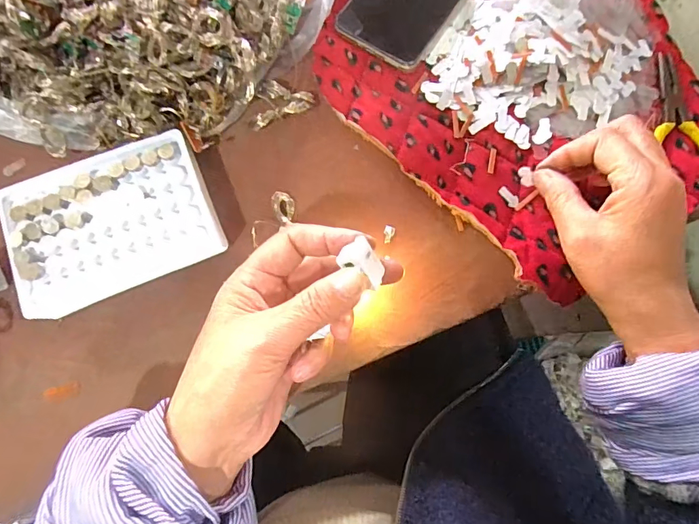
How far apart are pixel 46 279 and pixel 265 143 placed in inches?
6.97

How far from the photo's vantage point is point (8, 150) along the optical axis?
0.345 m

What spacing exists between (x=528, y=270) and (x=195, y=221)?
236mm

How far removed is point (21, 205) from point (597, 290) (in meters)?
0.381

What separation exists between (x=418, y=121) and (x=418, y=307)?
145 millimetres

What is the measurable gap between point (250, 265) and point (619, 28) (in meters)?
0.351

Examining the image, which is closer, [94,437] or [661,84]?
[94,437]

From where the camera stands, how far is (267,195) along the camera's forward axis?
1.088ft

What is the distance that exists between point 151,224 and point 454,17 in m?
0.288

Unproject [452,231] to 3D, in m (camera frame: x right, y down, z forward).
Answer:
(0.077, -0.023, 0.321)

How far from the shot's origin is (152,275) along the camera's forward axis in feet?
0.983

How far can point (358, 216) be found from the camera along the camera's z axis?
1.078 feet

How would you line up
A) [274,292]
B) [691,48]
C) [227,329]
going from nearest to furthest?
1. [227,329]
2. [274,292]
3. [691,48]

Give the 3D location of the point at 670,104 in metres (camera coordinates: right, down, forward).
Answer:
(0.255, -0.125, 0.335)

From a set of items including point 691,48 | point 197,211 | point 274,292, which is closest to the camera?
point 274,292

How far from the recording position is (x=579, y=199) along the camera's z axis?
27.5 cm

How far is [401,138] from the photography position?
33.2 cm

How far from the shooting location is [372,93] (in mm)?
339

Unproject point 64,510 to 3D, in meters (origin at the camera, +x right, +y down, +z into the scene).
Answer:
(-0.138, 0.121, 0.214)

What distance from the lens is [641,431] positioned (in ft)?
0.813

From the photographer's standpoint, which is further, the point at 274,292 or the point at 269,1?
the point at 269,1

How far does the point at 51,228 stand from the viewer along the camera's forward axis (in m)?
0.297

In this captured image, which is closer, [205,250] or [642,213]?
[642,213]
